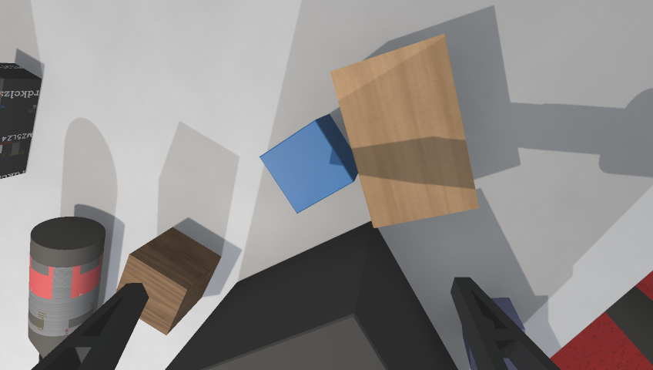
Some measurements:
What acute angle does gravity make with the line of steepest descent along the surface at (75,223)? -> 0°
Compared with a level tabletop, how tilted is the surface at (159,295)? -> 0°
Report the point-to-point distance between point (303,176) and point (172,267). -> 11.5 cm
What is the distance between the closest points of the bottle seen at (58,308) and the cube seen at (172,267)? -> 3.6 cm
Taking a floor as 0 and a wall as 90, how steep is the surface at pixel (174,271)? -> 90°
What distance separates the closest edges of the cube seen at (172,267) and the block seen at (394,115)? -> 12.7 cm
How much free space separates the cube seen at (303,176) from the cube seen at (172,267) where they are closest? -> 9.1 cm
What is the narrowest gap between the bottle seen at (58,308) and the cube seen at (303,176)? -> 15.8 cm
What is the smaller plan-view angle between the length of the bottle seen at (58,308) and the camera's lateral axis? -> 71°
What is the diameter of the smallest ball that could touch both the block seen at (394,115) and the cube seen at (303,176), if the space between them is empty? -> 0.4 cm
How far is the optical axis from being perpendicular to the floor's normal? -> 70°
